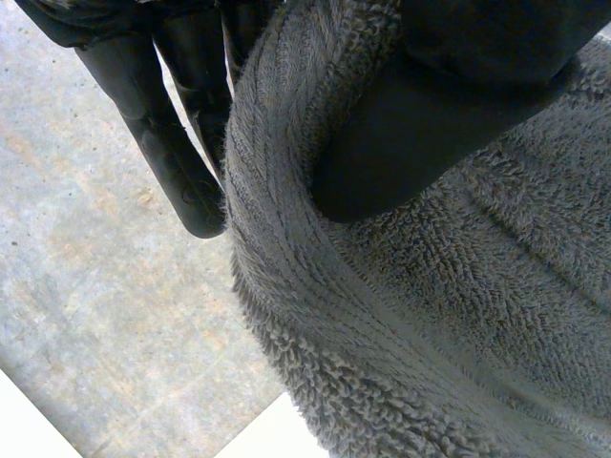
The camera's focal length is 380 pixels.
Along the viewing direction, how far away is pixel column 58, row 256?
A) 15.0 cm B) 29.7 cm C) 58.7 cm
C)
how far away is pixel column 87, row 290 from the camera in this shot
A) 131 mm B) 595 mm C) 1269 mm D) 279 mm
B)
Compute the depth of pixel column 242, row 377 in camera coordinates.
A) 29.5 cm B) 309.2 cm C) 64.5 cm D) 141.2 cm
C)
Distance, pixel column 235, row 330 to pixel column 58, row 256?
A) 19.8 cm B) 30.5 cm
B)
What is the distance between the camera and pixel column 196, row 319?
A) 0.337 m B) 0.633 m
B)
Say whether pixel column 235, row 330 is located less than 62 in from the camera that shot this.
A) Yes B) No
A)
